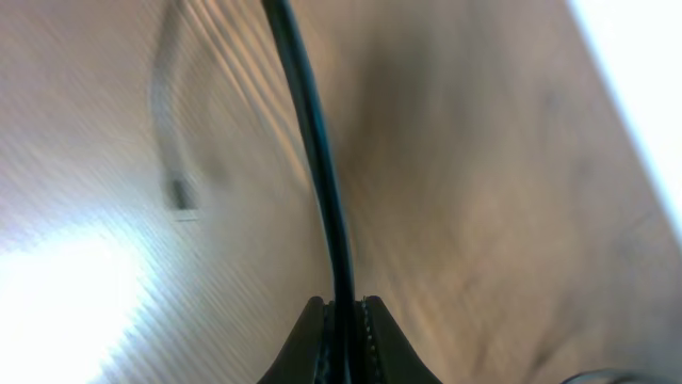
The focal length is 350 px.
greater camera distance (pixel (x=127, y=33), pixel (x=616, y=57)) = Pixel (x=616, y=57).
greater camera distance (pixel (x=206, y=31), pixel (x=353, y=120)) = Pixel (x=353, y=120).
greater camera distance (pixel (x=52, y=323), pixel (x=644, y=341)) = Pixel (x=644, y=341).
est. distance pixel (x=193, y=18) to pixel (x=616, y=57) = 16.4 in.
est. distance pixel (x=353, y=120) to pixel (x=206, y=31) = 4.8 in.
